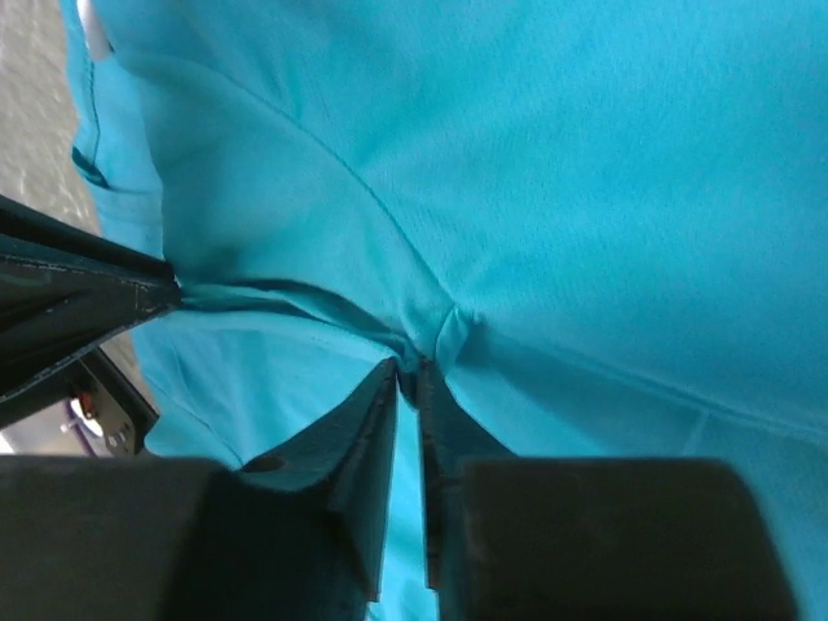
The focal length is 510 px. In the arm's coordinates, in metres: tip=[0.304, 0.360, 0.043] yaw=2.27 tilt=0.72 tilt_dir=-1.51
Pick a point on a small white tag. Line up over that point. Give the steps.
Small white tag: at (98, 45)
Going straight down, the gripper lands at: (415, 364)
Gap right in the picture ~ -0.168 m
Gap up in the picture ~ 0.086 m
Picture right, in the arm's axes = (cos(yaw), sin(yaw)) = (cos(2.27), sin(2.27)) = (-0.644, 0.765)
Picture up, in the arm's axes = (-sin(yaw), cos(yaw)) = (-0.765, -0.644)
Move = gap right * picture right + gap up * picture up = -0.168 * (-0.644, 0.765) + 0.086 * (-0.765, -0.644) = (0.042, -0.184) m
Target = tip + move = (0.304, 0.360) + (0.042, -0.184) = (0.346, 0.176) m
Distance to move = sqrt(0.042**2 + (-0.184)**2) = 0.189 m
Lined up to begin with (within 0.02 m)? 0.189 >= 0.02, so no
